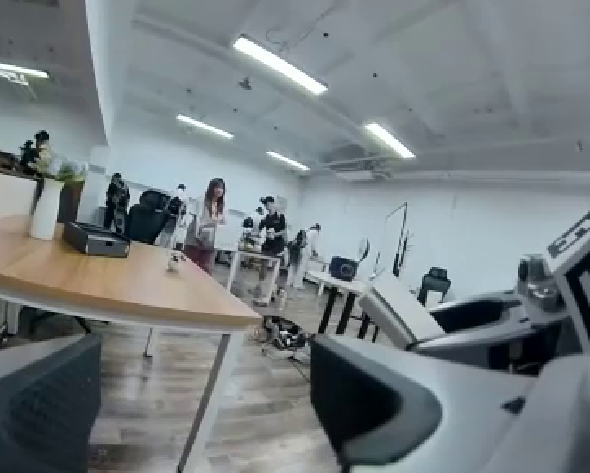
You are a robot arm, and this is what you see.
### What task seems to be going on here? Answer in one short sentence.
Some people seem to be working at tables, but the exact task isn't clear.

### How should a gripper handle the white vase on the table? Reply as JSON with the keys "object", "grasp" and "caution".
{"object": "white vase", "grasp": "close gently around the body and keep it upright", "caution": "it may be fragile and could tip, so avoid squeezing hard or knocking the flowers"}

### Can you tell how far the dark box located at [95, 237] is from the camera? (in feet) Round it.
2 ft

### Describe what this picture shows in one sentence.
A tilted wide-angle view of a bright white room with wooden flooring, where several people stand around tables, with a wood-topped table on the left and parts of a robot or gripper in the foreground.

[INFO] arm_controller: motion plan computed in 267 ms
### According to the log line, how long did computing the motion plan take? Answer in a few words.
267 ms

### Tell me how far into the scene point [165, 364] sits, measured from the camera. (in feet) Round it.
4 ft

